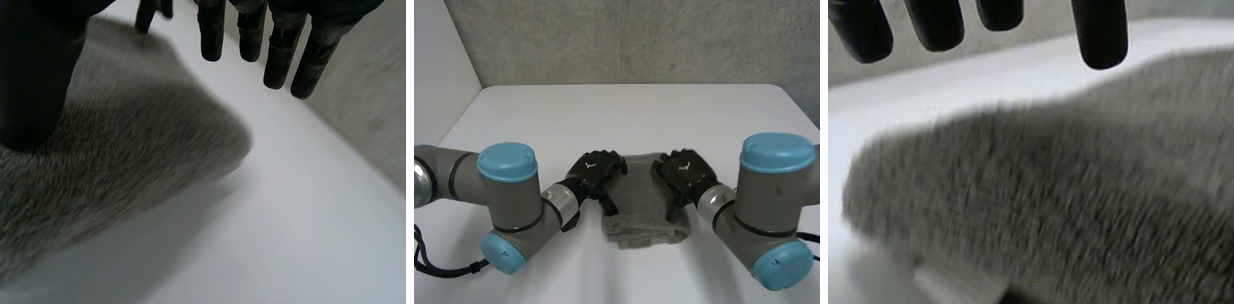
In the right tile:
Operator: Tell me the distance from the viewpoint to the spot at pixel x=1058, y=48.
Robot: Roughly 780 millimeters.
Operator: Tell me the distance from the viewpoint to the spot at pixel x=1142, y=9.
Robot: Roughly 939 millimeters.
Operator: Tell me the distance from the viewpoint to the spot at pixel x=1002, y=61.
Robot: Roughly 731 millimeters.
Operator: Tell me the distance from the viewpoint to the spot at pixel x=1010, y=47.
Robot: Roughly 796 millimeters.
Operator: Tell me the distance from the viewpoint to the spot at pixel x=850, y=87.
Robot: Roughly 664 millimeters.
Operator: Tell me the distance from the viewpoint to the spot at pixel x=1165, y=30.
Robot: Roughly 819 millimeters.
